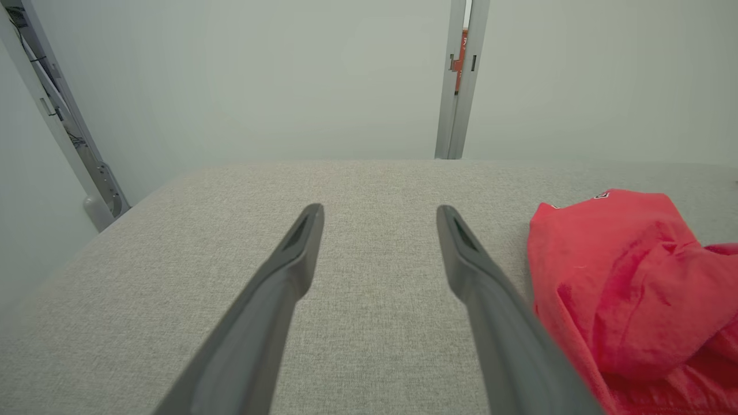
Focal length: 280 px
**Looking at this photo, would you say the surface at (x=249, y=109) is nearer to the camera than the surface at (x=534, y=265)?**
nope

**In the actual world, the surface at (x=534, y=265) is how far from the surface at (x=500, y=22), in cm?**
61.2

**How distant is the surface at (x=514, y=261) from the surface at (x=135, y=26), in cm?**
89.4

**Can you measure the surface at (x=470, y=44) to the surface at (x=365, y=52), in cm?**
24.0

